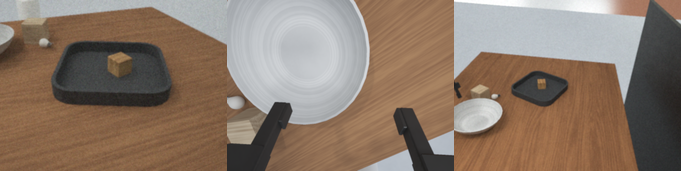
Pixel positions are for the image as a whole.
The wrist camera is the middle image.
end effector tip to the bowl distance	14.3 cm
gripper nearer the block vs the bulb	The block
